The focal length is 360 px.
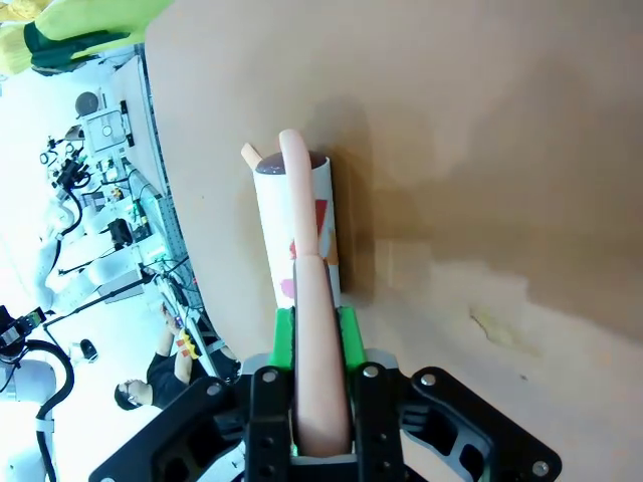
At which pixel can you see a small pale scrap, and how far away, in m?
[492, 325], 0.154 m

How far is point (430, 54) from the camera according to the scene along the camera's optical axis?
0.432 ft

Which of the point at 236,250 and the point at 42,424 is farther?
the point at 42,424

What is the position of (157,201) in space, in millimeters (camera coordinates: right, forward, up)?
(-690, 1411, 198)

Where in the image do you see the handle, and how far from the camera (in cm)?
[313,342], 12.5 cm

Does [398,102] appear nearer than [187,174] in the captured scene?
Yes

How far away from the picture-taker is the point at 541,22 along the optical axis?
89 millimetres

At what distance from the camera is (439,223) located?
0.534 ft

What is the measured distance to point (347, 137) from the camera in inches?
7.61

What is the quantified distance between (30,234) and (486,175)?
4906mm

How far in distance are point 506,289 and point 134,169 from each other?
216.1 cm

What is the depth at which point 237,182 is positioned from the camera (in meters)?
0.339

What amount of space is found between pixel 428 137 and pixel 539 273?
7.5cm

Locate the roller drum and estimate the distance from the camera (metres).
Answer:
(296, 226), 0.169 metres

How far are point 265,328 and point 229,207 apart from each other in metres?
0.153

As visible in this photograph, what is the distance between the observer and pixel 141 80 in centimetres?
118.3

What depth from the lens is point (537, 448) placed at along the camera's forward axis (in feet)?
0.238

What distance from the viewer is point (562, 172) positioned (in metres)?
0.106

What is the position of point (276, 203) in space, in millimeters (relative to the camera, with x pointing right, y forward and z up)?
(-23, 183, 23)

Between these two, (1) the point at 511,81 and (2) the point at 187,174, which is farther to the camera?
(2) the point at 187,174
